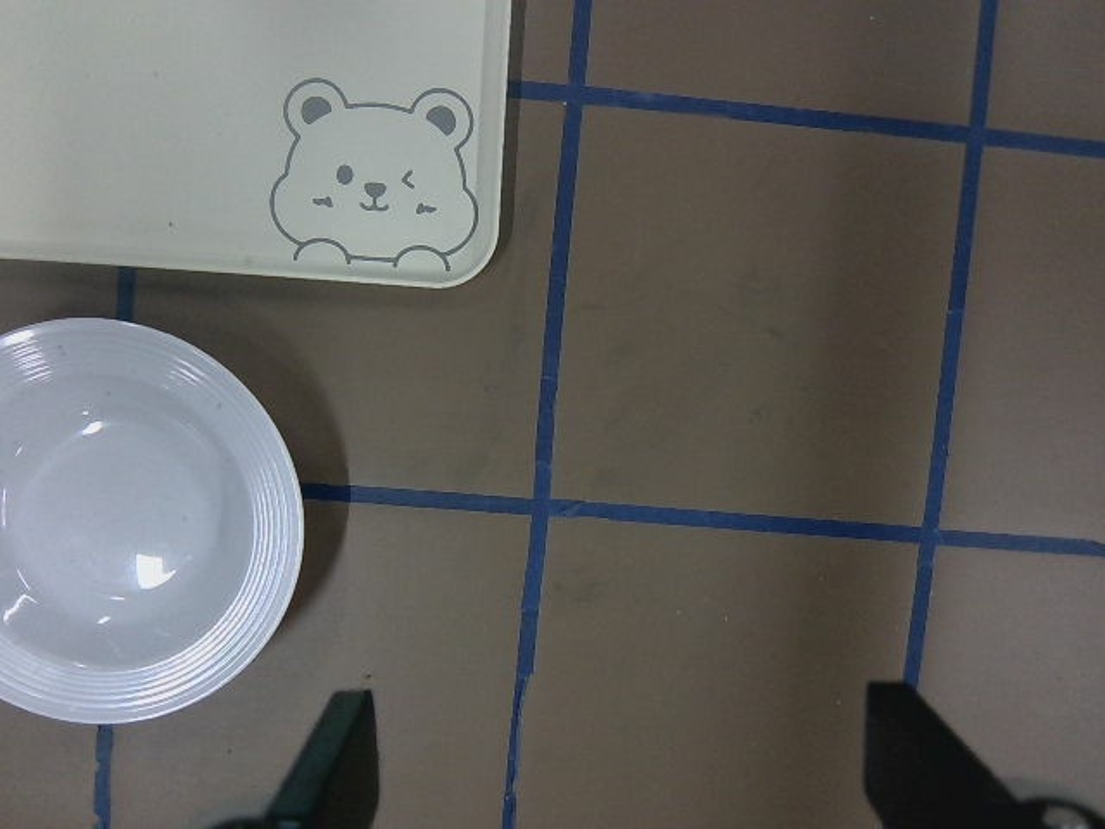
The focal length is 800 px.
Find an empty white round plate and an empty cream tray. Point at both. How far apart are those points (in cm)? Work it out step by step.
Empty white round plate: at (119, 518), depth: about 46.0 cm
Empty cream tray: at (175, 120), depth: about 44.7 cm
Difference across the image: about 22.7 cm
Depth difference = 46.0 - 44.7 = 1.3 cm
Distance = sqrt(difference across the image^2 + depth difference^2) = sqrt(22.7^2 + 1.3^2) = 22.7 cm
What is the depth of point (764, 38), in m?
0.462
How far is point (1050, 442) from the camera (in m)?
0.491
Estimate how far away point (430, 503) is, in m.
0.475
